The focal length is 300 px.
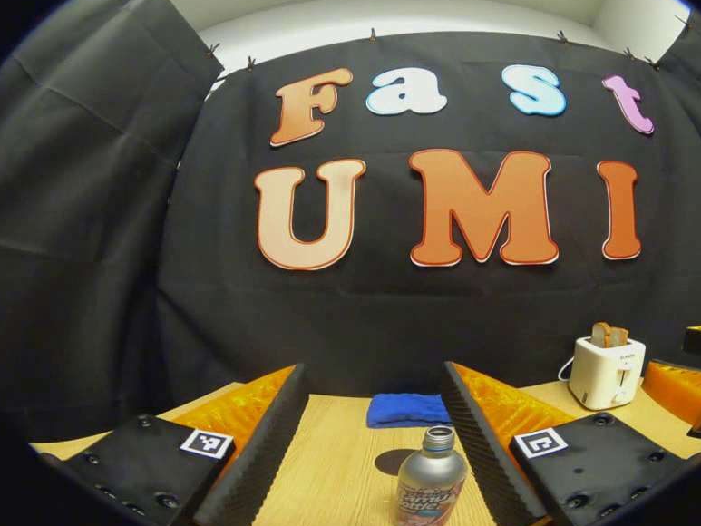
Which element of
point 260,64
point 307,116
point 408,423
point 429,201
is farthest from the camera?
point 260,64

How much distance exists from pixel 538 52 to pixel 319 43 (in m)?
1.002

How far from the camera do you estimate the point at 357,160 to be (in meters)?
0.686

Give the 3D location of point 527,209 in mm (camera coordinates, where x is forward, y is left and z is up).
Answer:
(569, -407, 136)

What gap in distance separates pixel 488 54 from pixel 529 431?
46.28 inches

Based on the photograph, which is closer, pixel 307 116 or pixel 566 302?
pixel 566 302

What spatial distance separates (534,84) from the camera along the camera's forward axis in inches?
24.26

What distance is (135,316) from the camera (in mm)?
613

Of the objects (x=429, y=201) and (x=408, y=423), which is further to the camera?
(x=429, y=201)

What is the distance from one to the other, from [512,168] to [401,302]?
0.450 meters

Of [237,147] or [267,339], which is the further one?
[237,147]

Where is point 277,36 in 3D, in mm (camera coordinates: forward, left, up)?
(1123, 456, 1441)

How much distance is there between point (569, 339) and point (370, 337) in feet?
1.698

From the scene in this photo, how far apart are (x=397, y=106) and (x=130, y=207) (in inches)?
32.58

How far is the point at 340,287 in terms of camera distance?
63.3 cm

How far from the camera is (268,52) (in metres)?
1.106

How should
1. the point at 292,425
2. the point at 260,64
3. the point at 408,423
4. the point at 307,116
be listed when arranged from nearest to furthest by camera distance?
1. the point at 292,425
2. the point at 408,423
3. the point at 307,116
4. the point at 260,64

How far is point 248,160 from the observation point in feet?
2.619

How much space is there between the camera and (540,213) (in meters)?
0.564

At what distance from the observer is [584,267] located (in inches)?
21.89

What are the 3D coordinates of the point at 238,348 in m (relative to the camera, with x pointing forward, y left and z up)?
(0.673, 0.287, -0.250)

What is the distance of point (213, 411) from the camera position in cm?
9.6

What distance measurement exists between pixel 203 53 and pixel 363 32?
822 mm
